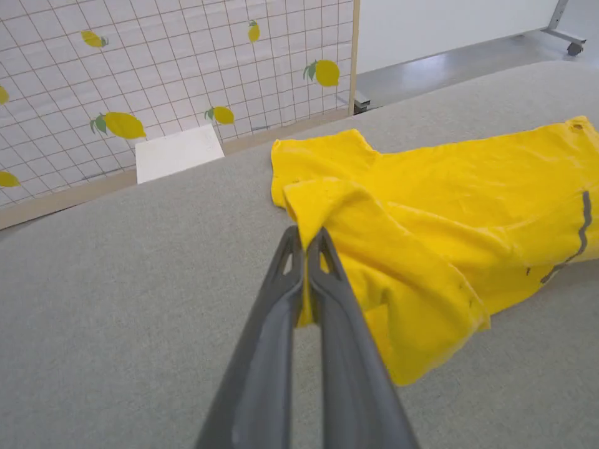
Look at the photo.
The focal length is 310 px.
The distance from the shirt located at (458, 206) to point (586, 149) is 20 centimeters.
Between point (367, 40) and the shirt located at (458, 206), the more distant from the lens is point (367, 40).
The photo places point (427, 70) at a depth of 127 centimeters.
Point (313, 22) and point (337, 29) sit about 8 centimeters from each other.
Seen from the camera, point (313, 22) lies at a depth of 78 centimeters.
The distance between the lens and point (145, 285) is 30 centimeters.
